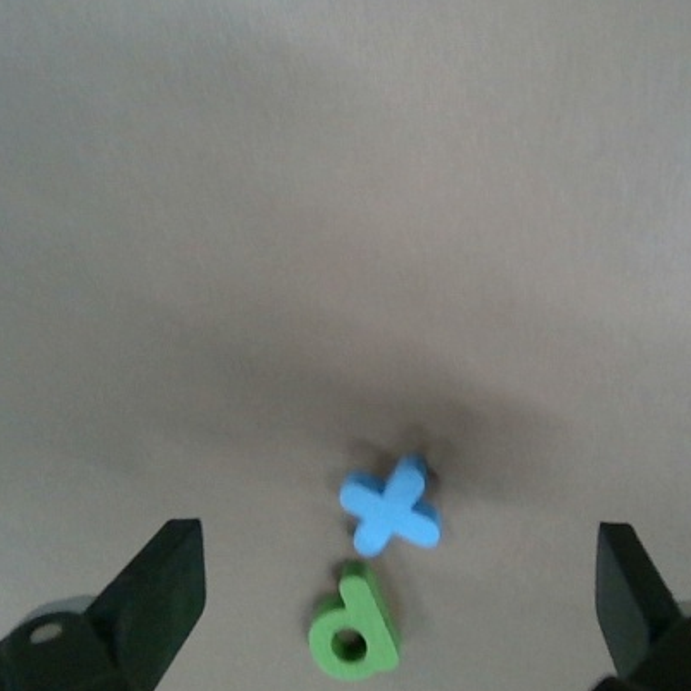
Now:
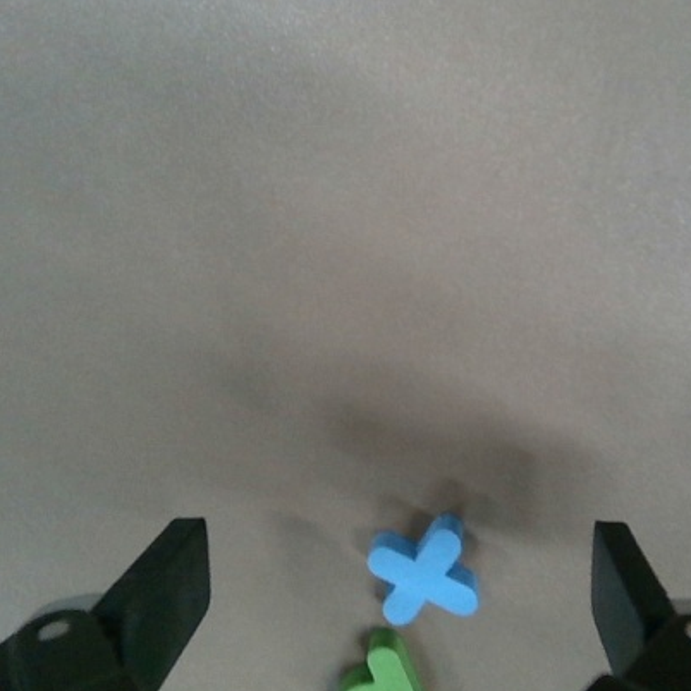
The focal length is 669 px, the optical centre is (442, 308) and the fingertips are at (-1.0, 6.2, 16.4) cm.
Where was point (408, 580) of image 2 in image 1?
[376, 515]
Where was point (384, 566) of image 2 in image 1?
[354, 502]
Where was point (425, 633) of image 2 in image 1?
[392, 563]
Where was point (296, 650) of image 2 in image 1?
[273, 582]
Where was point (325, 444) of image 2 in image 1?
[299, 396]
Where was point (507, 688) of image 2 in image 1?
[467, 613]
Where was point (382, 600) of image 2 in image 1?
[352, 534]
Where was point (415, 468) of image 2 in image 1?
[383, 414]
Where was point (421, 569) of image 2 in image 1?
[388, 505]
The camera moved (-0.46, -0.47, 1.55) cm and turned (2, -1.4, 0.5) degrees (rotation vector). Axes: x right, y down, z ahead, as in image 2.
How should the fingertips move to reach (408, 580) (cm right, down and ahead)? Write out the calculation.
In image 1: (376, 515)
Lens distortion: small
Without the rotation = (376, 515) rotated by (-2, 1.4, -0.5) degrees = (394, 541)
Shift in y = 541 - 580 = -39 px
Pixels from centre = 541 - 308 = 233 px
Depth = (focal length · move down - pixels from centre · move ahead) / shift = (669 · (-0.47) - 233 · 1.55) / (-39) = (-314.43 - 361.15) / (-39) = -675.58 / (-39) = 17.3 cm
Right of the camera = (x - centre x) · depth / focal length = (408 - 442) · 17.3 / 669 = -0.9 cm
Down from the camera = (y - centre y) · depth / focal length = (580 - 308) · 17.3 / 669 = 7.0 cm
Offset = (right, down, depth) - fingertips = (-0.9, 7.0, 17.3) - (-1.0, 6.2, 16.4) = (0.1, 0.8, 0.9) cm
Would closing now pinch that exact spot? maybe
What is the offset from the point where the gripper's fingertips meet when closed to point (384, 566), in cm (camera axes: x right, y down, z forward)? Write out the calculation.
In image 1: (354, 502)
Lens distortion: small
Without the rotation = (354, 502) rotated by (-2, 1.4, -0.5) degrees = (372, 528)
Shift in y = 528 - 566 = -38 px
Pixels from centre = 528 - 308 = 220 px
Depth = (focal length · move down - pixels from centre · move ahead) / shift = (669 · (-0.47) - 220 · 1.55) / (-38) = (-314.43 - 341) / (-38) = -655.43 / (-38) = 17.2 cm
Right of the camera = (x - centre x) · depth / focal length = (384 - 442) · 17.2 / 669 = -1.5 cm
Down from the camera = (y - centre y) · depth / focal length = (566 - 308) · 17.2 / 669 = 6.6 cm
Offset = (right, down, depth) - fingertips = (-1.5, 6.6, 17.2) - (-1.0, 6.2, 16.4) = (-0.5, 0.4, 0.8) cm
Would closing now pinch that exact spot? maybe
